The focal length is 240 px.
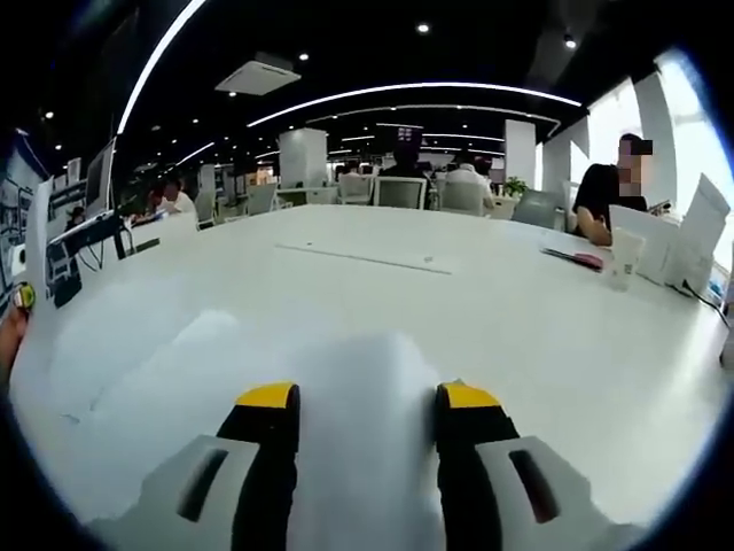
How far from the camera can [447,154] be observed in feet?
17.00

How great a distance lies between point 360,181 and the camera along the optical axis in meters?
3.42

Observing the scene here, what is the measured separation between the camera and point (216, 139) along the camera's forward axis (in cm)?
449.0

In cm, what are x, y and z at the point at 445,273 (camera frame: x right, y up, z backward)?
(9.6, 0.6, -28.6)

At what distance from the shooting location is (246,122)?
13.364 feet

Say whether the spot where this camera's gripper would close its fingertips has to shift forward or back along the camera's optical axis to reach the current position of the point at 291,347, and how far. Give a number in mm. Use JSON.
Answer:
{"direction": "forward", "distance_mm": 33}

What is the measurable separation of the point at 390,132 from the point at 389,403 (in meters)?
3.07

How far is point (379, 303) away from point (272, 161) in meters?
6.17

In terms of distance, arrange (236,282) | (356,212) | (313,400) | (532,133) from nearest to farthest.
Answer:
(313,400), (236,282), (356,212), (532,133)

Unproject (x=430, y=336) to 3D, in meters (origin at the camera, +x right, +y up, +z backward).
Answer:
(0.047, -0.043, -0.171)

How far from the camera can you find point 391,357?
0.15m

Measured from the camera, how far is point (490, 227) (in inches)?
22.69

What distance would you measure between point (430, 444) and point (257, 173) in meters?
6.16

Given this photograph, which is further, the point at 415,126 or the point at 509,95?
the point at 509,95

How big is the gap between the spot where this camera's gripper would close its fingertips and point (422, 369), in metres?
0.03

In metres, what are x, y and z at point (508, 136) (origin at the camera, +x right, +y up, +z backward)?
(3.158, 3.200, -4.029)

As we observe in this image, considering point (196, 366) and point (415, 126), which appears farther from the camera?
point (415, 126)

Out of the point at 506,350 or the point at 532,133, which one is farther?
the point at 532,133

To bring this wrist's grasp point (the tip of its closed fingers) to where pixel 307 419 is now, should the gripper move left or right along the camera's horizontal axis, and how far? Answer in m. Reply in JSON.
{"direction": "left", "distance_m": 0.042}

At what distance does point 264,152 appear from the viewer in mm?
4909

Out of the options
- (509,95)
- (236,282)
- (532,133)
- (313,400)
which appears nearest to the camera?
(313,400)

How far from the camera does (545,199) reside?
1119mm

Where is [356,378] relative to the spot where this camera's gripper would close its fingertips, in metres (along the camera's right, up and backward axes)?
(-0.018, -0.003, -0.007)

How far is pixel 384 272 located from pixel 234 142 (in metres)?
6.32

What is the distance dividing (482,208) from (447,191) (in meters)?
0.38

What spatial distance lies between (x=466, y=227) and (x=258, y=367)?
556 millimetres

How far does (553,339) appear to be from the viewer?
15.1 cm
